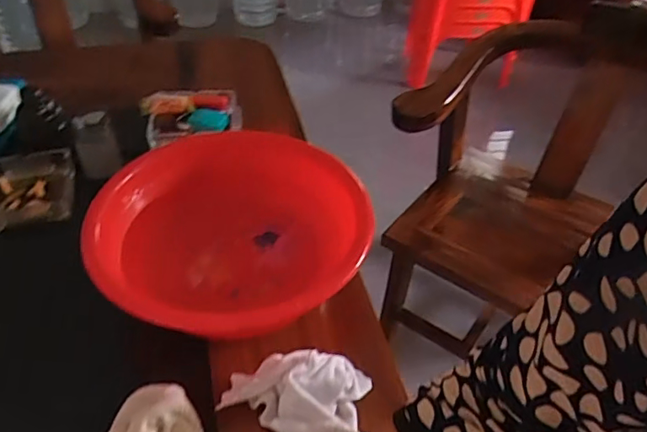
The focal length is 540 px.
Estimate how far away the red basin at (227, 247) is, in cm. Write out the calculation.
Endpoints: (79, 236), (374, 234)
True size ≈ 33.1 cm
Apparent size = sqrt((374 - 79)^2 + (236 - 234)^2) = 295 px
Distance = focal length * true size / apparent size = 540 * 33.1 / 295 = 60.6 cm
